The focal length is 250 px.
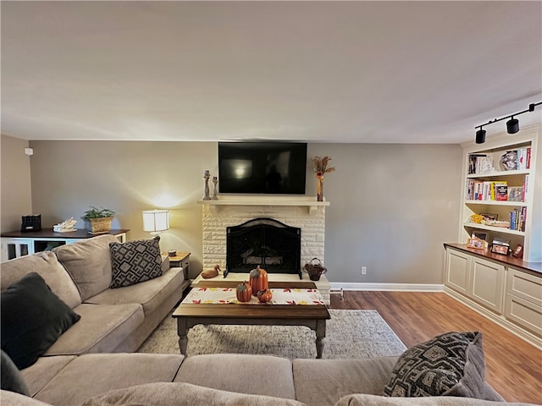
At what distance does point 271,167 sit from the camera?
3646 millimetres

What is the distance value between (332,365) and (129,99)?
2.40 meters

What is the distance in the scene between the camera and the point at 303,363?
145cm

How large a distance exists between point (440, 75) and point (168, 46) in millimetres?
1611

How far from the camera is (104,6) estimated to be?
3.26ft

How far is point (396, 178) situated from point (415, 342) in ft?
7.40

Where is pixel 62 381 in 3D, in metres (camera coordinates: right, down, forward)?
(-1.08, 0.93, 1.28)

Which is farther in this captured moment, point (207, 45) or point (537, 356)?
point (537, 356)

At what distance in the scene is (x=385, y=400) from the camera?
66 cm

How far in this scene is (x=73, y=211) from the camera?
3.84 m

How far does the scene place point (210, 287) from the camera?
2.53 metres

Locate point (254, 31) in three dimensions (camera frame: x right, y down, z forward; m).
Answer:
(-0.08, -0.79, 1.15)

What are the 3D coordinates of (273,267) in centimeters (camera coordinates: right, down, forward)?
(4, 97, 371)

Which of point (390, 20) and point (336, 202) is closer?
point (390, 20)

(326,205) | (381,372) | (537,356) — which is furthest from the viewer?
(326,205)

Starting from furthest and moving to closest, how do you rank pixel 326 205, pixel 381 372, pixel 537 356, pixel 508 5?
pixel 326 205
pixel 537 356
pixel 381 372
pixel 508 5

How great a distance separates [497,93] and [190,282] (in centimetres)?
403

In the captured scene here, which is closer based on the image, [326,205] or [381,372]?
[381,372]

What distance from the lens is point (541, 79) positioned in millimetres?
1602

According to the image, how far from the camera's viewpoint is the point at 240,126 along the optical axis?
2842 millimetres

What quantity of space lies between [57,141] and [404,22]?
4708 mm

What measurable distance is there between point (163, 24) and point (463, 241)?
449 cm

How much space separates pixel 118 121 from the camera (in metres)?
2.67
